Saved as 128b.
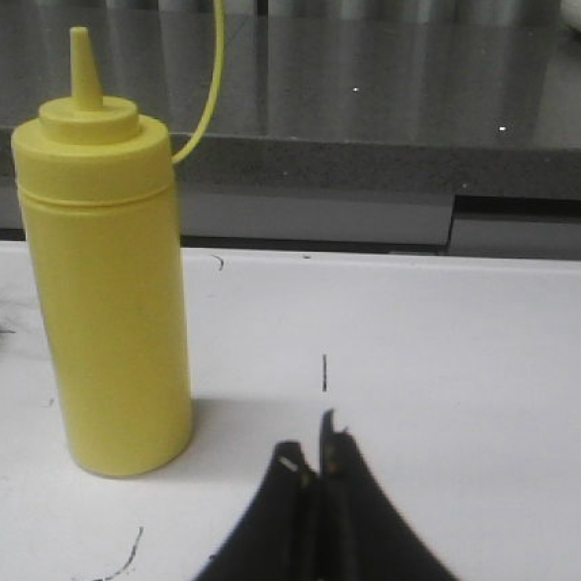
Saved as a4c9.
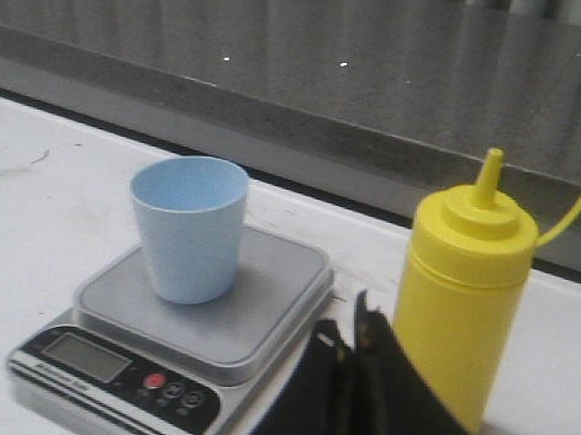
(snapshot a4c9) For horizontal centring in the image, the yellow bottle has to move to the left.
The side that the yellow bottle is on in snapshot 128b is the left.
